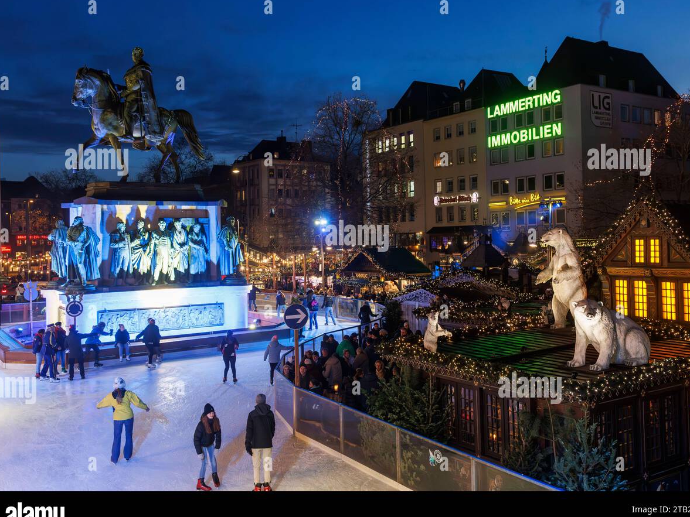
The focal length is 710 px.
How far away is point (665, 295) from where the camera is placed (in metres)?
15.7

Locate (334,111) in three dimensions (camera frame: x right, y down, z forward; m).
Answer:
(-0.70, -9.86, 47.40)

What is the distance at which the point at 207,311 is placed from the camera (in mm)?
27816

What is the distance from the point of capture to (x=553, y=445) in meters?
10.4

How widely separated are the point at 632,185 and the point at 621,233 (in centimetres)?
2324

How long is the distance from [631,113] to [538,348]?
52.4m

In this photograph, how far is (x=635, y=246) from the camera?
1636 cm

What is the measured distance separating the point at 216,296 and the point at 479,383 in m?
18.0

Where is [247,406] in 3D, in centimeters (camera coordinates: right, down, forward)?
(-235, 357, 1706)

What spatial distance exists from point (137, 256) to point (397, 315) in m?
9.99

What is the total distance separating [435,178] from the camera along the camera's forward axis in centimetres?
7166

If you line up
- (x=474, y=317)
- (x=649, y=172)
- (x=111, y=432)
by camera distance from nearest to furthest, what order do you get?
1. (x=111, y=432)
2. (x=474, y=317)
3. (x=649, y=172)

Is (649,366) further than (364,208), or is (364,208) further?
(364,208)

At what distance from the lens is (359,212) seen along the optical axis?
49.0m

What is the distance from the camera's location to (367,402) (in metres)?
13.7

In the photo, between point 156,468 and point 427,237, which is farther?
point 427,237

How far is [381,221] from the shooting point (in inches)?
2851

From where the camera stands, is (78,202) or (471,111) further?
(471,111)

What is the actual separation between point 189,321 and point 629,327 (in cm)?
1930

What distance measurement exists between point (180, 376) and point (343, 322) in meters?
13.8

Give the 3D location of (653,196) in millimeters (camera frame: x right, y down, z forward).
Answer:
(6919, -1394, 15730)

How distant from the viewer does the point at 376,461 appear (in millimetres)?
11478

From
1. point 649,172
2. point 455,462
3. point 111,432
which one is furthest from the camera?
point 649,172
